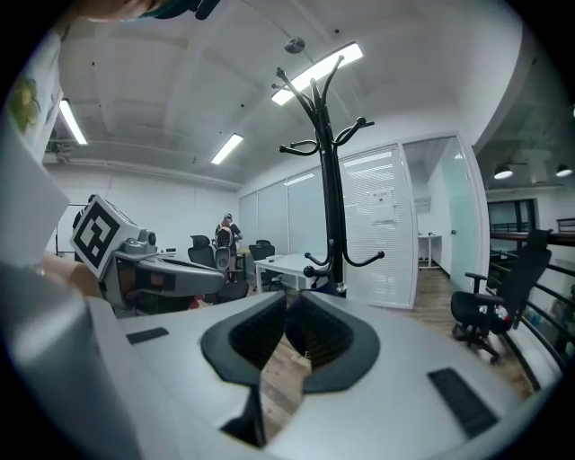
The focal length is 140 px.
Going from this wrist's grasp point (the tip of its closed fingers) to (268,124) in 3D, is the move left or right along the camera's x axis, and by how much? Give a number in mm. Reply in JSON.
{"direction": "left", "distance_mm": 499}

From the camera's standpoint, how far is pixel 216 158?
9.357 feet

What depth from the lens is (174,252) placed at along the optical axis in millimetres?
2881

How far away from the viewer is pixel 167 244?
291.7cm

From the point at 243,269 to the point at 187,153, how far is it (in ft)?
12.080

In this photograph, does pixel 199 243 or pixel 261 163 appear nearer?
pixel 199 243

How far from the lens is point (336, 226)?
1.081 feet

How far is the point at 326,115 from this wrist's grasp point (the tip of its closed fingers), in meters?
0.483

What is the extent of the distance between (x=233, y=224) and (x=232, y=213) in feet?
5.345

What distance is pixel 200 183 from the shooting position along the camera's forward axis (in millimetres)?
3768

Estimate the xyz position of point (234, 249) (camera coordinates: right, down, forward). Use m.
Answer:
(-1.194, 0.477, 2.769)

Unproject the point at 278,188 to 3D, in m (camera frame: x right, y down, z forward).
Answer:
(-0.275, -0.938, 3.172)

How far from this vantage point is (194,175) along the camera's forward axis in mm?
3386

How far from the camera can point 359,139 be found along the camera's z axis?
6.077 ft

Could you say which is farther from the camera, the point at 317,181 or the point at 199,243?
the point at 317,181

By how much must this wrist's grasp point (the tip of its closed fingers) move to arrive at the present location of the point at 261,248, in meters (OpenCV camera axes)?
(-0.497, 0.335, 2.310)

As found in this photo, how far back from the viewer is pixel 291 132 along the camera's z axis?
2.835m

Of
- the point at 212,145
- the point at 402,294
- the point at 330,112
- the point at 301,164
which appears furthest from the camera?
the point at 212,145

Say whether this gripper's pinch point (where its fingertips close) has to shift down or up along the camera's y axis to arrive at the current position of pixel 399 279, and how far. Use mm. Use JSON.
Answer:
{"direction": "down", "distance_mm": 682}

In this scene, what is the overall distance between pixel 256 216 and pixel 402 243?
335.9 cm

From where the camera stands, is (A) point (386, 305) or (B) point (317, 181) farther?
(B) point (317, 181)

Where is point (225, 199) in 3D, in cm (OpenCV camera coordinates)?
(-213.7, -91.8, 425.6)

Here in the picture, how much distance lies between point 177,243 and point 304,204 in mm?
3540

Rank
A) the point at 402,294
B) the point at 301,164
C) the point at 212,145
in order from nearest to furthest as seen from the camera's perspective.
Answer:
the point at 402,294, the point at 301,164, the point at 212,145

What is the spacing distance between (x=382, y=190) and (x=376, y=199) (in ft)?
0.461

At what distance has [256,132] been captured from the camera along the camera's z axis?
9.769 ft

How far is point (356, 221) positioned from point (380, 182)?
680mm
